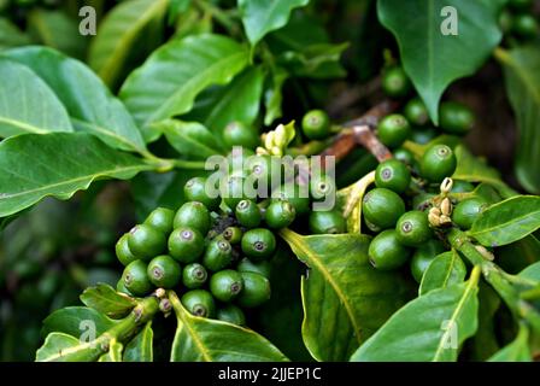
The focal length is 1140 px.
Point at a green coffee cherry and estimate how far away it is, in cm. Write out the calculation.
Position in the image: (424, 257)
Edge pixels: (412, 276), (436, 240)
Apparent span = √((436 - 412)² + (276 - 240)²) = 43 px
True span ≈ 1.6 cm
Depth = focal length × true span / apparent span = 1140 × 1.6 / 43 = 42.4 cm
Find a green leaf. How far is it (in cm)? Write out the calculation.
Position in the image: (83, 97)
Edge pixels: (18, 48), (145, 151)
Apparent span = √((145 - 18)² + (151 - 48)²) = 164 px
True span ≈ 7.1 cm
Depth = focal length × true span / apparent span = 1140 × 7.1 / 164 = 49.4 cm
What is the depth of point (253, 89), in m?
0.513
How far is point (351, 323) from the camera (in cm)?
41.6
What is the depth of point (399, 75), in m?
0.516
